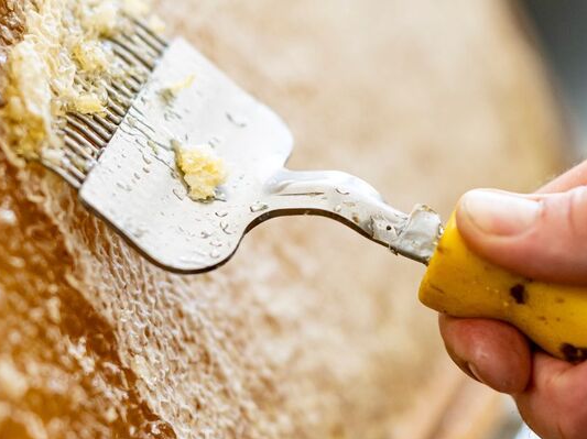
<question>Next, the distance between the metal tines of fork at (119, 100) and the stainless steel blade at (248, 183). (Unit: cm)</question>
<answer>3.4</answer>
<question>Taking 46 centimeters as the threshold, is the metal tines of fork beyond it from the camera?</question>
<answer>No</answer>
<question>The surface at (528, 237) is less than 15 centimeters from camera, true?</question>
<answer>No</answer>
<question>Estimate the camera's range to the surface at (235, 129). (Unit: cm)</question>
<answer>26.8</answer>
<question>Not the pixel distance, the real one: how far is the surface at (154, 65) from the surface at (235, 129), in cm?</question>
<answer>2.3</answer>
